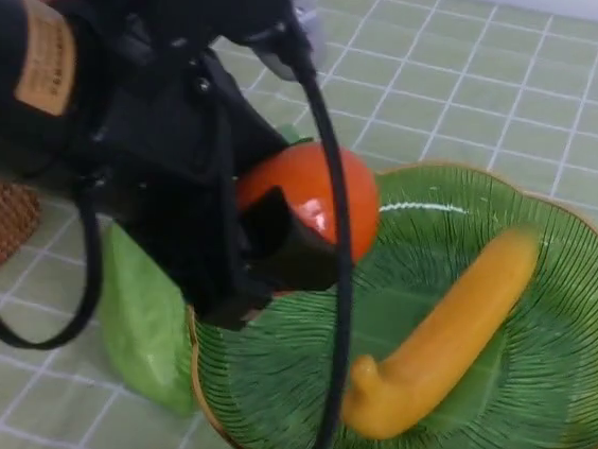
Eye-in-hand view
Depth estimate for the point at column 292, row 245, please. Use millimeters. 357 mm
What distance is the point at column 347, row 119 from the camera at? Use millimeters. 723 mm
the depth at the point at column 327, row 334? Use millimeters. 567 mm
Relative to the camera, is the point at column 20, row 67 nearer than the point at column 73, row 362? yes
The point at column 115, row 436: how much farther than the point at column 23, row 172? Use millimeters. 219 mm
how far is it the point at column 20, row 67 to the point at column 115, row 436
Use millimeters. 284 mm
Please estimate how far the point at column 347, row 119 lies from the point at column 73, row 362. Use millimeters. 274 mm
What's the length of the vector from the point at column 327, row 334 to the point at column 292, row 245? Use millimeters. 219 mm
